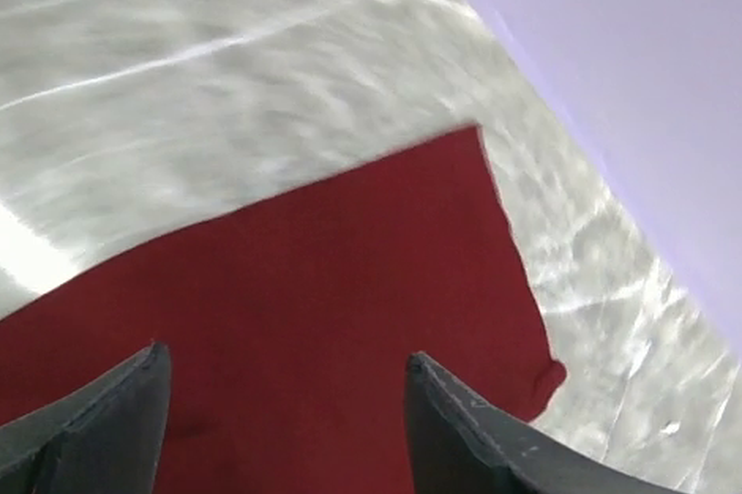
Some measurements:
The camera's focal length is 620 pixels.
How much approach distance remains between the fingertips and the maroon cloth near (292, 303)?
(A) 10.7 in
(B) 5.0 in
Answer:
B
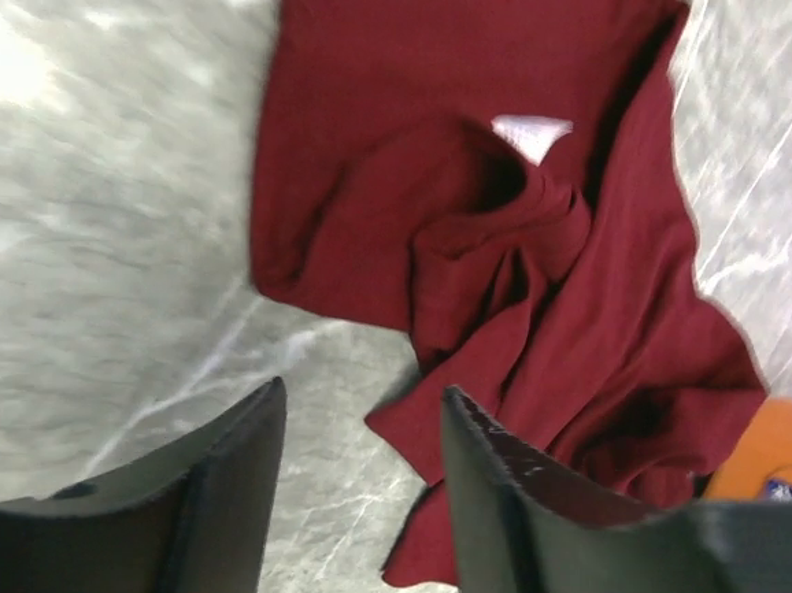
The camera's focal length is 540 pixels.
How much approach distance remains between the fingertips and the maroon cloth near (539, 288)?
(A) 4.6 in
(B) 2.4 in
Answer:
A
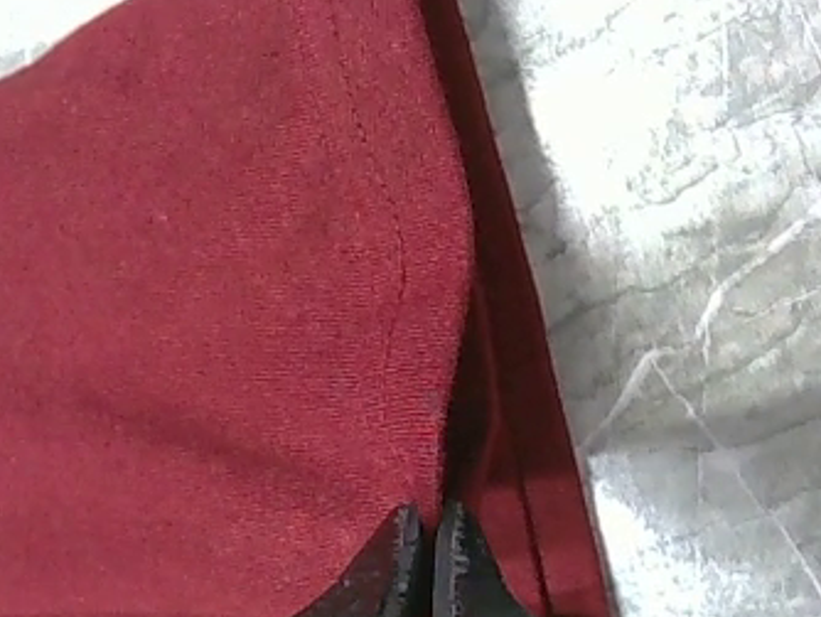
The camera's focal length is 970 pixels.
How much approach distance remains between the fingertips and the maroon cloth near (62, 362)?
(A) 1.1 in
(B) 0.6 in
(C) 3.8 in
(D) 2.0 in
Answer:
D
